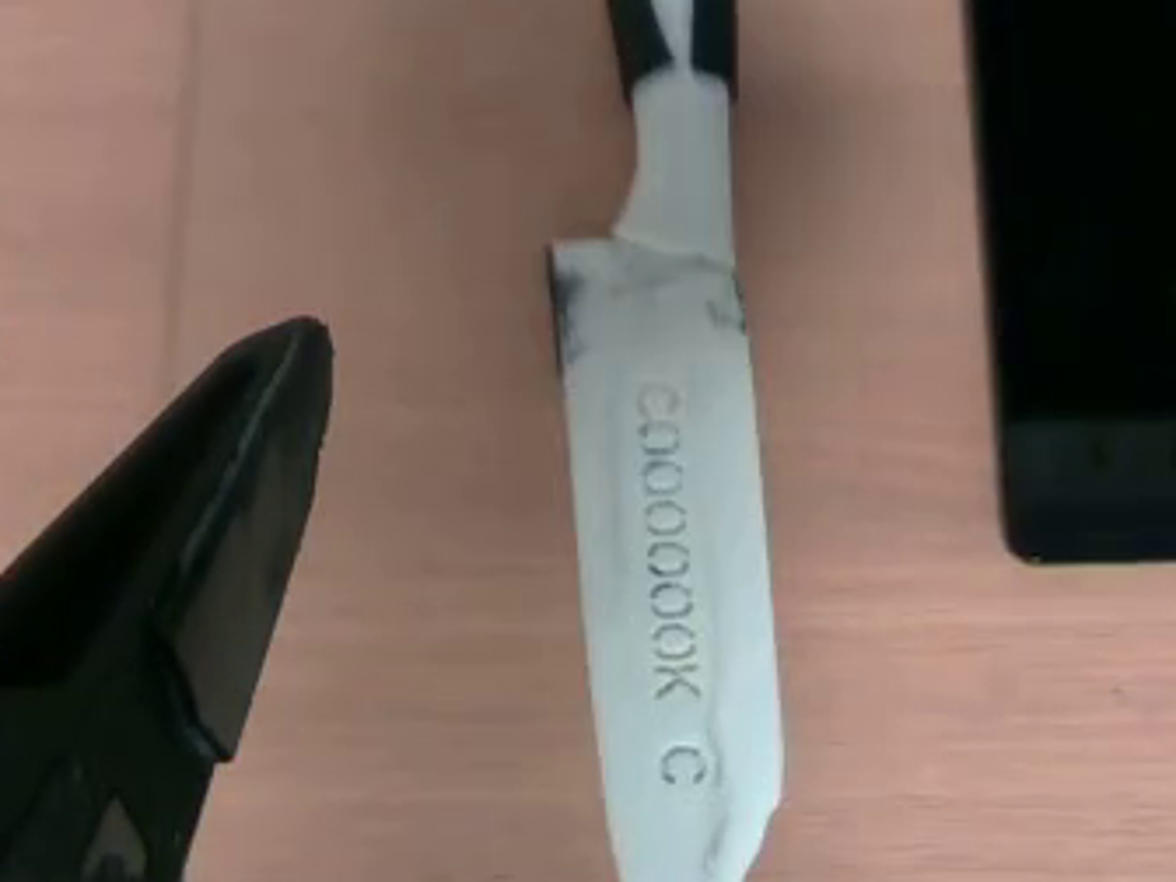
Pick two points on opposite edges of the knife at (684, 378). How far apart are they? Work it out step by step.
Actual size ≈ 4.3 cm
Endpoints: (565, 386), (750, 374)
Size in pixels = √((750 - 565)² + (386 - 374)²) = 185 px
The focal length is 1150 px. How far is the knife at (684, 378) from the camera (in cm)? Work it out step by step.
Depth = focal length · actual size / size in pixels = 1150 · 4.3 / 185 = 26.7 cm
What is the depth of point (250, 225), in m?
0.29
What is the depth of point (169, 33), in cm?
30.0
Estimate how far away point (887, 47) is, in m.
0.30
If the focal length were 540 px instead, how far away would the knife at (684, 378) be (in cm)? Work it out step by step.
Depth = focal length · actual size / size in pixels = 540 · 4.3 / 185 = 12.6 cm
